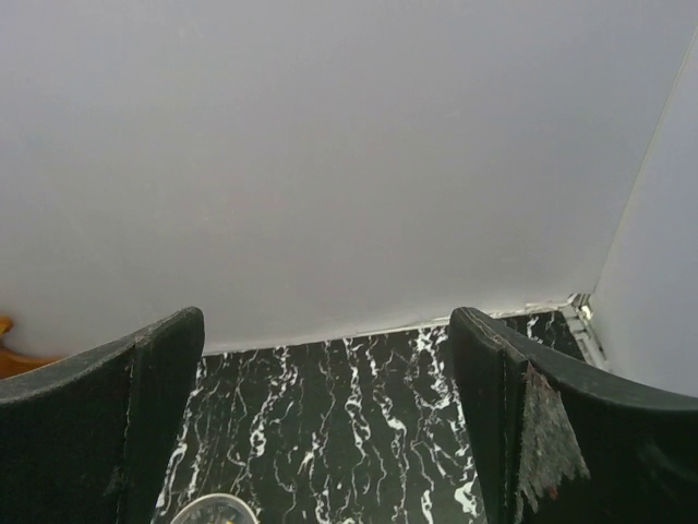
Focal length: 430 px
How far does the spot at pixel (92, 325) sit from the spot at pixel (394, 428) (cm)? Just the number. 57.0
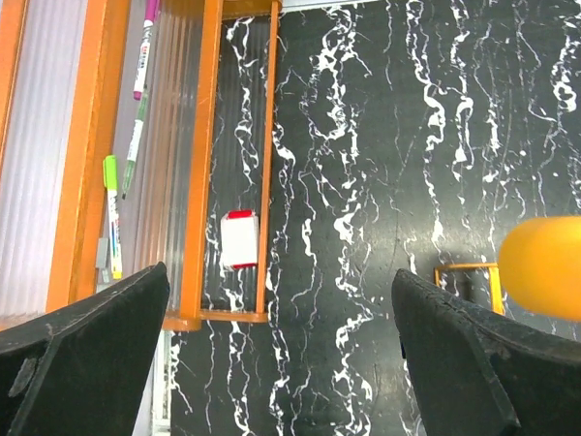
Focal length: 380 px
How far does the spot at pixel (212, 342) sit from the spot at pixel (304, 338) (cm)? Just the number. 13.3
